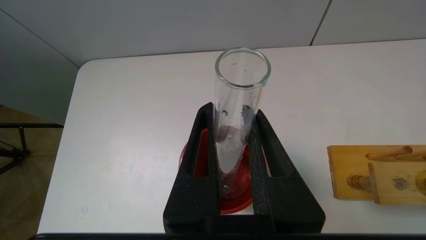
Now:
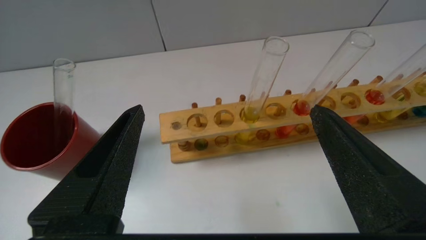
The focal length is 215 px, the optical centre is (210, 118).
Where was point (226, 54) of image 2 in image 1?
[394, 57]
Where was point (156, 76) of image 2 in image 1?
[302, 80]
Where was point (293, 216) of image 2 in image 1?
out of view
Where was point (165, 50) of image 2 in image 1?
[311, 44]
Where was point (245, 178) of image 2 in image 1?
out of view
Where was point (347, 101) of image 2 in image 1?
out of view
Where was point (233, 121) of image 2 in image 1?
out of view
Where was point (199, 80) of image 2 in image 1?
[359, 92]
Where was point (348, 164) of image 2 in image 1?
on the gripper
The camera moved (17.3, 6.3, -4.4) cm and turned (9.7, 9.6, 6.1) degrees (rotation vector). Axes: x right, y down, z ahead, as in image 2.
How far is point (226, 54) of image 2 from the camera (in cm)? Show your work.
In image 1: (394, 57)
Lens distortion: small
Corrected for the turn = (394, 57) rotated by (-9.7, -9.6, -6.1) degrees = (330, 85)
Shift in x = 330 - 226 = 104 px
Pixels from centre = 330 - 210 = 120 px
Depth = (focal length · move right - pixels from centre · move ahead) / shift = (215 · 17.3 - 120 · (-4.4)) / 104 = (3719.5 - (-528)) / 104 = 4247.5 / 104 = 40.8 cm
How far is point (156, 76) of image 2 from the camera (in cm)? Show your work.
In image 1: (302, 80)
Lens distortion: small
Corrected for the turn = (302, 80) rotated by (-9.7, -9.6, -6.1) degrees = (258, 111)
Shift in x = 258 - 156 = 102 px
Pixels from centre = 258 - 210 = 48 px
Depth = (focal length · move right - pixels from centre · move ahead) / shift = (215 · 17.3 - 48 · (-4.4)) / 102 = (3719.5 - (-211.2)) / 102 = 3930.7 / 102 = 38.5 cm
